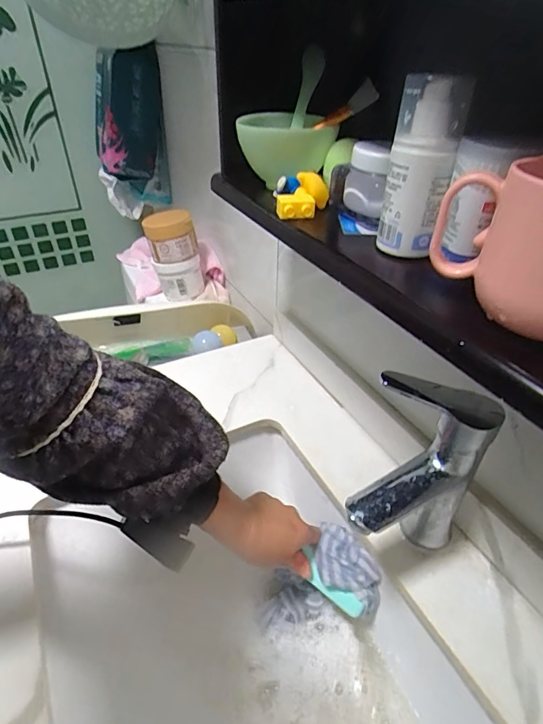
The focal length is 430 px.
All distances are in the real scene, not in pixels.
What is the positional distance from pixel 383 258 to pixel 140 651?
1.501 feet

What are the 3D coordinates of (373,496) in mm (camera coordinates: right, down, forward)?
(85, 113, 363)

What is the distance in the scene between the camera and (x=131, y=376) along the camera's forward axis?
35.1cm

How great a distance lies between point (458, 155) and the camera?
28.1cm

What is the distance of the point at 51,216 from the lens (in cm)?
120.7

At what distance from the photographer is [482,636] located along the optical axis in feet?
1.25

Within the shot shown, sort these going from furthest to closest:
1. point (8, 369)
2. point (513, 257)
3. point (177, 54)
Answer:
point (177, 54) > point (8, 369) > point (513, 257)

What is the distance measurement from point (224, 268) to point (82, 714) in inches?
28.57

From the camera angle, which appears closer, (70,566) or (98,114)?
(70,566)

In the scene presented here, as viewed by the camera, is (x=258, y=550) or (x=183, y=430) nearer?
(x=183, y=430)

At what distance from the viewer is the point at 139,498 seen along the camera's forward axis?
348 mm

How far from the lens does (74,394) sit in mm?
319

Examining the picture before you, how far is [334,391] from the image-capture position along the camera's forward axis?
621 mm

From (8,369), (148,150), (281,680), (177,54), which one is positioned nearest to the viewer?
(8,369)

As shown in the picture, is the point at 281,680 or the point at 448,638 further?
the point at 281,680

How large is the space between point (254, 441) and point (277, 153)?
0.36 meters

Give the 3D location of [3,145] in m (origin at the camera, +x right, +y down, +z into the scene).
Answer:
(-0.665, -0.538, 1.074)

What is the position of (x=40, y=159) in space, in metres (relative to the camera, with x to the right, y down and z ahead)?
(-0.615, -0.539, 1.150)

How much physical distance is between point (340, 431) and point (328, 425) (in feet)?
0.06

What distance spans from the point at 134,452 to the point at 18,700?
20.9 centimetres

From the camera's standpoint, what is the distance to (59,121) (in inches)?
43.31

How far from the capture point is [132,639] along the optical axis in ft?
1.50

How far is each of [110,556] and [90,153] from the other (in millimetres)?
1044
